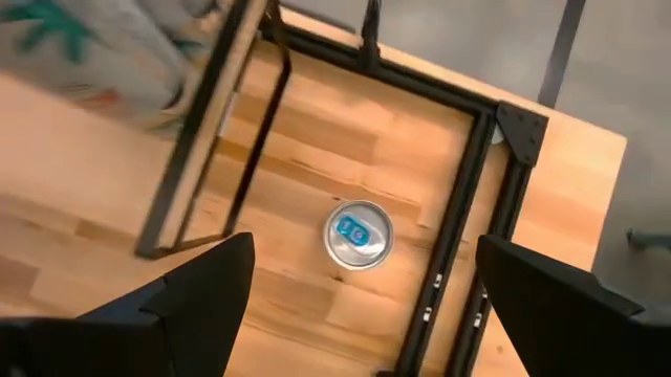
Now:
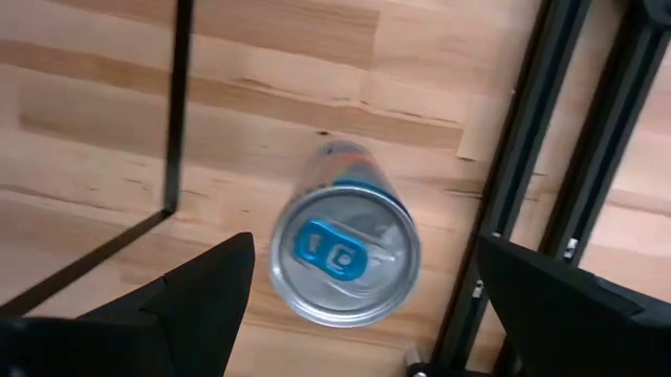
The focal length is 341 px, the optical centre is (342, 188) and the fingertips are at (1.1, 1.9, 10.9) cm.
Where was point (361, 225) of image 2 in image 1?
[369, 221]
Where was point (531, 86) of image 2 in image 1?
[459, 185]
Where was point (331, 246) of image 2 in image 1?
[354, 228]
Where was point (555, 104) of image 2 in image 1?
[473, 197]
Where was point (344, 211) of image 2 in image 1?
[363, 213]
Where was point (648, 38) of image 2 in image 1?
[519, 170]
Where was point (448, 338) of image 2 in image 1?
[405, 353]
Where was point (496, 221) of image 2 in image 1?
[439, 265]
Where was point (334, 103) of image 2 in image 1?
[346, 181]
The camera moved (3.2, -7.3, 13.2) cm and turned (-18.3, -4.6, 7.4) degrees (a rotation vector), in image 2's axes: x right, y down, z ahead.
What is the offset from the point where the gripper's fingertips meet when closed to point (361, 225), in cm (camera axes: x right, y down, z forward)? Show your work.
Same point in image 1: (369, 221)
Lens distortion: small
Without the rotation = (369, 221) rotated by (18.3, 4.6, -7.4) degrees = (395, 105)
Parallax in y = 105 - 225 = -120 px
Pixels from centre = 105 - 188 = -83 px
Depth = (focal length × move down - pixels from centre × move ahead) / parallax = (341 × (-7.3) - (-83) × 13.2) / (-120) = (-2489.3 - (-1095.6)) / (-120) = -1393.7 / (-120) = 11.6 cm
Right of the camera = (x - centre x) × depth / focal length = (361 - 342) × 11.6 / 341 = 0.6 cm
Down from the camera = (y - centre y) × depth / focal length = (225 - 188) × 11.6 / 341 = 1.3 cm
Offset = (right, down, depth) - fingertips = (0.6, 1.3, 11.6) - (1.1, 1.9, 10.9) = (-0.5, -0.6, 0.7) cm
If I closed now, would that point be between the fingertips? maybe
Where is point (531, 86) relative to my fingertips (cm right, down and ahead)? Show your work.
Same point in image 1: (459, 185)
Lens distortion: small
Without the rotation = (459, 185) rotated by (18.3, 4.6, -7.4) degrees = (491, 51)
Parallax in x = 491 - 531 = -40 px
Pixels from centre = 491 - 342 = 149 px
Depth = (focal length × move right - pixels from centre × move ahead) / parallax = (341 × 3.2 - 149 × 13.2) / (-40) = (1091.2 - 1966.8) / (-40) = -875.6 / (-40) = 21.9 cm
Right of the camera = (x - centre x) × depth / focal length = (531 - 342) × 21.9 / 341 = 12.1 cm
Down from the camera = (y - centre y) × depth / focal length = (86 - 188) × 21.9 / 341 = -6.6 cm
Offset = (right, down, depth) - fingertips = (12.1, -6.6, 21.9) - (1.1, 1.9, 10.9) = (11.0, -8.5, 11.0) cm
If I closed now, would that point be between the fingertips? no
